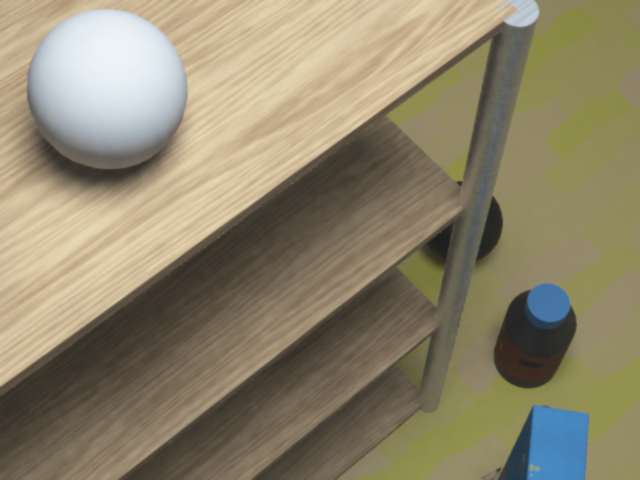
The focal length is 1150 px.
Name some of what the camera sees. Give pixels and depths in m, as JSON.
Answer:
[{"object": "bottle", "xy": [535, 336], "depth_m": 0.818}]

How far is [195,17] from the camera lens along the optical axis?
0.462 meters

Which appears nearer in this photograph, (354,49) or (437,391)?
(354,49)

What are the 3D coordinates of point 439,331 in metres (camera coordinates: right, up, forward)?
(0.077, -0.059, 0.742)

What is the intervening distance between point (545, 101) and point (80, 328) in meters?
0.692

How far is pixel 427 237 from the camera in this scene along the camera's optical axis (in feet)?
1.941

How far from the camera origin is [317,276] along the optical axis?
1.908 feet

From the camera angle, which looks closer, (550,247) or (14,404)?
(14,404)

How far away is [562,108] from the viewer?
1.009 m

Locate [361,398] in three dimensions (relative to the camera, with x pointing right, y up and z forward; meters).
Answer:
(0.032, -0.122, 0.880)

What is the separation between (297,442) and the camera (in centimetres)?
70.6

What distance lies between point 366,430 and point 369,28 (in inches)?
18.50

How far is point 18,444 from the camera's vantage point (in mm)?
542

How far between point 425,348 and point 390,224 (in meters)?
0.328

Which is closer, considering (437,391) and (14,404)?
(14,404)

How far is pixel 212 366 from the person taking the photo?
560mm

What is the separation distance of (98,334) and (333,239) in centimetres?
12.8

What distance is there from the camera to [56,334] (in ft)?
1.308
